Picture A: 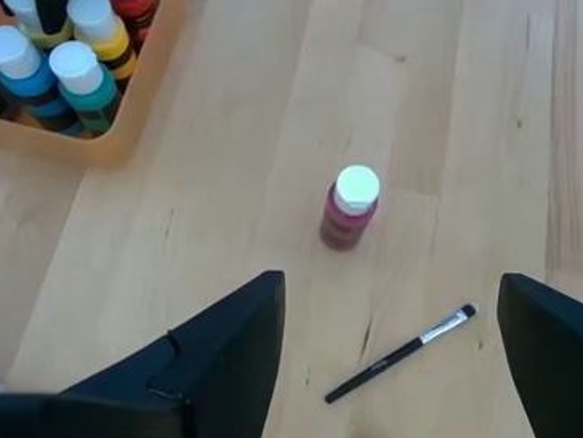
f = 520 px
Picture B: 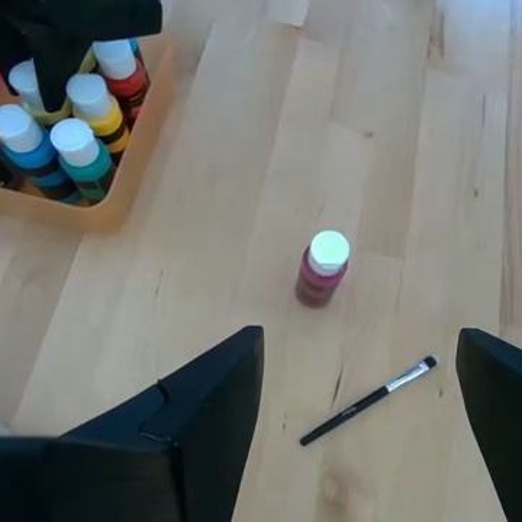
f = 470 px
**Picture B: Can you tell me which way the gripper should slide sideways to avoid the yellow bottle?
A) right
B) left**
A)

